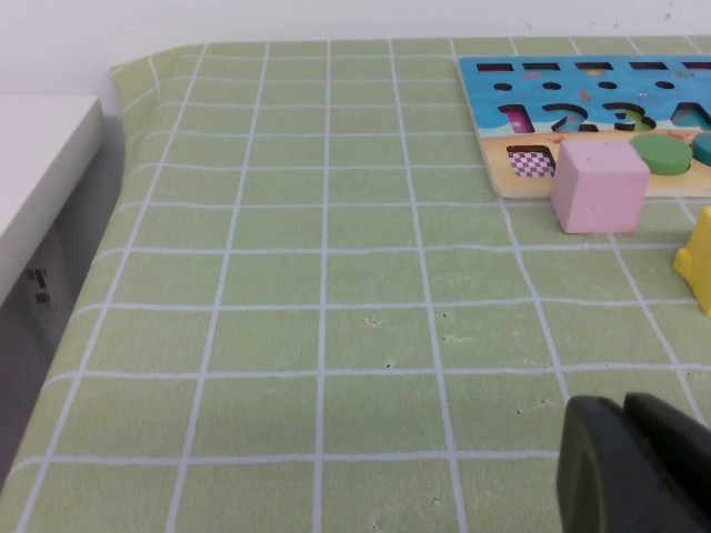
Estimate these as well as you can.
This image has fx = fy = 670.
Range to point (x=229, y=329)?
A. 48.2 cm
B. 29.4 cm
B

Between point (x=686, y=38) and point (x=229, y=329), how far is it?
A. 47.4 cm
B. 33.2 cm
A

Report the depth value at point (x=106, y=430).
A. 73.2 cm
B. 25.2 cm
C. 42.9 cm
B

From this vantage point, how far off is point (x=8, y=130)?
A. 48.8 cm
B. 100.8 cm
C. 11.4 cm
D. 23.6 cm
A

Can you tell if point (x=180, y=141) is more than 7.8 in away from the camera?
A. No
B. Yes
B

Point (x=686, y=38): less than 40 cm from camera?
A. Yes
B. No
B

